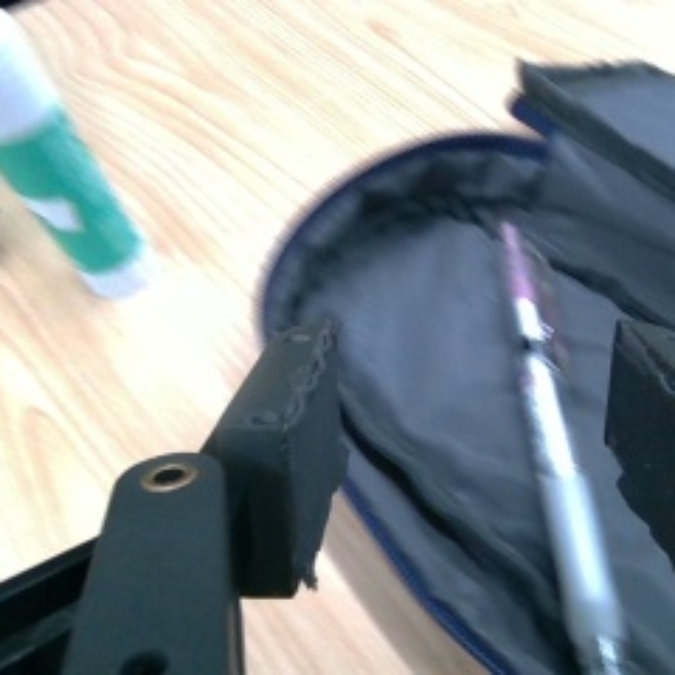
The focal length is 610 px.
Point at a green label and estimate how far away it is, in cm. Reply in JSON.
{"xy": [43, 161], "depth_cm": 17.4}
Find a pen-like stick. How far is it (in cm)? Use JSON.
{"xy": [594, 622], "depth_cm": 13.4}
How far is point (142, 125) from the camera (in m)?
0.281
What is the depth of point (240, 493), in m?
0.072
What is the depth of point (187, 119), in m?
0.282
